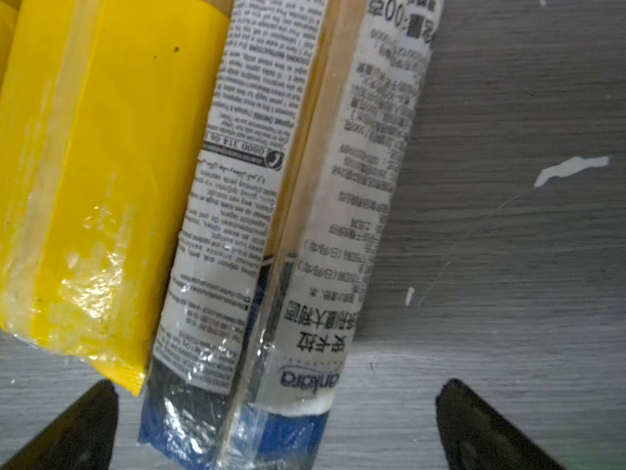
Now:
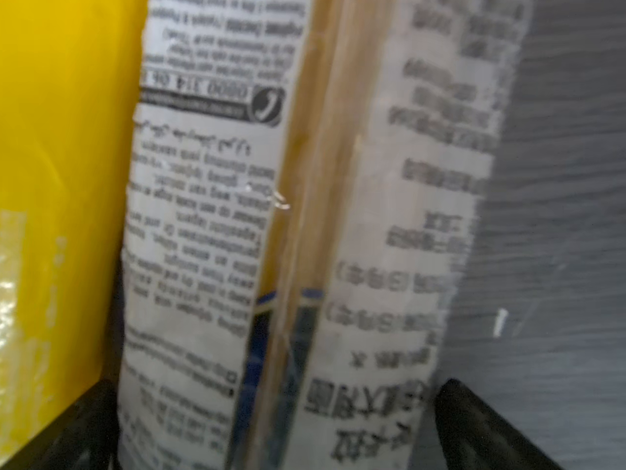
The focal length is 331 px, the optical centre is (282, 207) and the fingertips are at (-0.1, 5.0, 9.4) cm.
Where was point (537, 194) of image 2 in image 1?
[432, 217]
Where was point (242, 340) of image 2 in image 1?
[254, 279]
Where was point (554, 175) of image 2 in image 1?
[443, 206]
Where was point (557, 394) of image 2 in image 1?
[445, 345]
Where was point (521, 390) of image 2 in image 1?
[422, 341]
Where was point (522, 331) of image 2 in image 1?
[423, 302]
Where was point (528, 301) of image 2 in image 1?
[427, 283]
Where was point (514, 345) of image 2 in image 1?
[418, 311]
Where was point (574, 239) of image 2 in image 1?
[455, 246]
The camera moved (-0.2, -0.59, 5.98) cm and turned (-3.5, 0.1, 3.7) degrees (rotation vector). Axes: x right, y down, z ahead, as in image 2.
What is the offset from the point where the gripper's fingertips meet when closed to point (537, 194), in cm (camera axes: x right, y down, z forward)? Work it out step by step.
Match in image 1: (432, 217)
Lens distortion: small
Corrected for the turn = (432, 217) rotated by (3.5, -0.1, -3.7) degrees = (431, 187)
Shift in x = 431 − 537 = -106 px
Pixels from centre = 431 − 282 = 149 px
Depth = (focal length × move right − pixels from centre × move ahead) ÷ shift = (331 × (-0.2) − 149 × 5.98) ÷ (-106) = (-66.2 − 891.02) ÷ (-106) = -957.22 ÷ (-106) = 9.0 cm
Right of the camera = (x − centre x) × depth ÷ focal length = (537 − 282) × 9.0 ÷ 331 = 6.9 cm
Down from the camera = (y − centre y) × depth ÷ focal length = (194 − 207) × 9.0 ÷ 331 = -0.4 cm
From the fingertips = (right, down, depth) − fingertips = (6.9, -0.4, 9.0) − (-0.1, 5.0, 9.4) = (7.0, -5.4, -0.4) cm
Would closing now pinch that exact spot? no
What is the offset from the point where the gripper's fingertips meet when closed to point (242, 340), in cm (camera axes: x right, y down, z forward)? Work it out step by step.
Match in image 1: (254, 279)
Lens distortion: small
Corrected for the turn = (254, 279) rotated by (3.5, -0.1, -3.7) degrees = (258, 260)
Shift in y = 260 − 340 = -80 px
Pixels from centre = 260 − 207 = 53 px
Depth = (focal length × move down − pixels from centre × move ahead) ÷ shift = (331 × (-0.59) − 53 × 5.98) ÷ (-80) = (-195.29 − 316.94) ÷ (-80) = -512.23 ÷ (-80) = 6.4 cm
Right of the camera ≈ -0.8 cm
Down from the camera ≈ 2.4 cm
From the fingertips = (right, down, depth) − fingertips = (-0.8, 2.4, 6.4) − (-0.1, 5.0, 9.4) = (-0.7, -2.6, -3.0) cm
Would closing now pinch that exact spot? no
